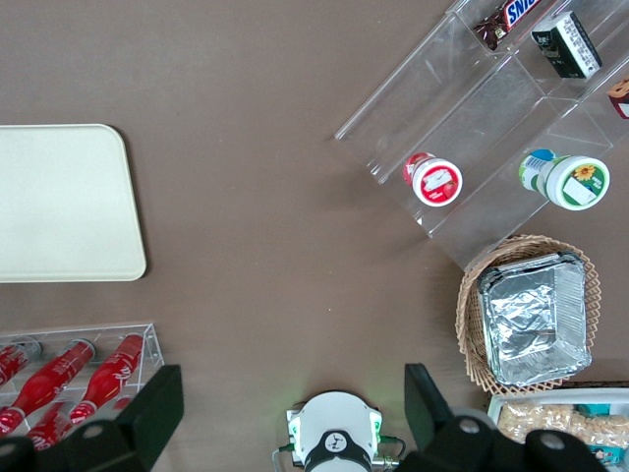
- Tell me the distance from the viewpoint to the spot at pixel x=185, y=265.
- 66cm
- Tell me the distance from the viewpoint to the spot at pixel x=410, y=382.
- 13cm
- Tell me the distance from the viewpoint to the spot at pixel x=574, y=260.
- 57cm
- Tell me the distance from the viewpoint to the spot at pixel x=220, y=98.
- 57cm
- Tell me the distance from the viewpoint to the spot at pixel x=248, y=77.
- 56cm
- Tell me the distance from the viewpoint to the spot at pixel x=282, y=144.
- 59cm
